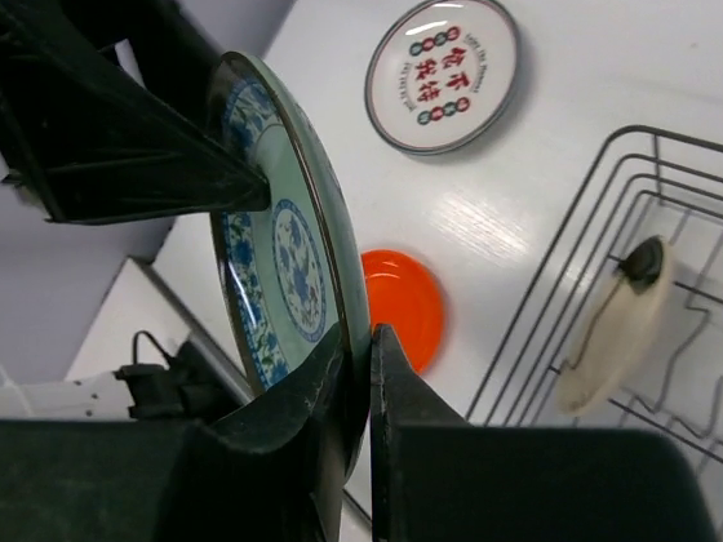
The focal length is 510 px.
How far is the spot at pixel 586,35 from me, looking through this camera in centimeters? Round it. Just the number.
46

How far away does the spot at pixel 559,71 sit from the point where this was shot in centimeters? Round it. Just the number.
47

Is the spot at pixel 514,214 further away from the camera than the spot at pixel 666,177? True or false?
True.

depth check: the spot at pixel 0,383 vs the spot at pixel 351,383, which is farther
spot at pixel 0,383

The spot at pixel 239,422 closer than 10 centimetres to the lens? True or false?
True.

